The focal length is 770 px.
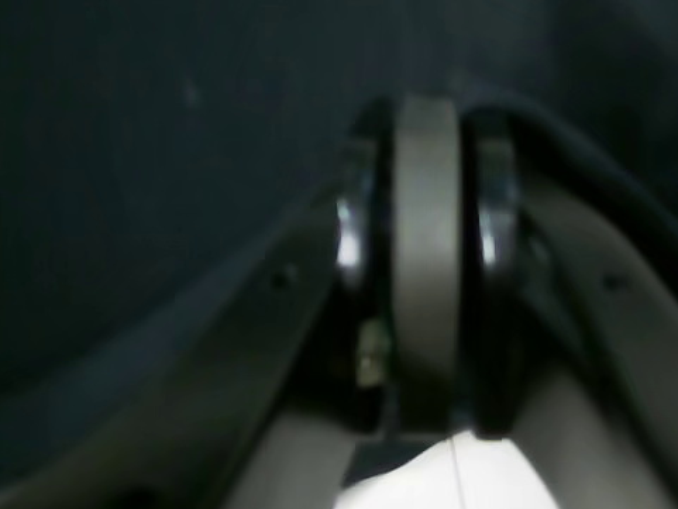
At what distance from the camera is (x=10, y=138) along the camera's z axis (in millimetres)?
362

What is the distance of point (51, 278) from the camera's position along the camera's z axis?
34.8 centimetres

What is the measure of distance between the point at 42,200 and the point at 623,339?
31.8 cm

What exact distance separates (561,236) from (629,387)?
1.01 inches

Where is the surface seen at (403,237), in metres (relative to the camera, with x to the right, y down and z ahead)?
(0.008, -0.002, 0.095)

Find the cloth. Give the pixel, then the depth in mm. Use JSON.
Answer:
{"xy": [37, 72], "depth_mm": 348}

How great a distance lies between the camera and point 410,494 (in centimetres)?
24.2

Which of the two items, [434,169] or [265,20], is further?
[265,20]

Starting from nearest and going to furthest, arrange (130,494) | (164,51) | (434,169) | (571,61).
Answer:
(130,494) < (434,169) < (571,61) < (164,51)

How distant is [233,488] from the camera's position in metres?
0.063

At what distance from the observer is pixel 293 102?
0.268 metres

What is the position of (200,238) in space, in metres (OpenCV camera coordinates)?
(-0.049, -0.006, 0.296)

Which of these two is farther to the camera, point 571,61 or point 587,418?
point 571,61

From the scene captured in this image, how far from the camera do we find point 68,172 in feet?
1.112

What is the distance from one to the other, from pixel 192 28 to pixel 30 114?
10.0 cm

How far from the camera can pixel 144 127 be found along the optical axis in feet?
1.022

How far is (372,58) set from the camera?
248 mm

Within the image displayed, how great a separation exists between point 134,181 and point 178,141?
2.8 cm
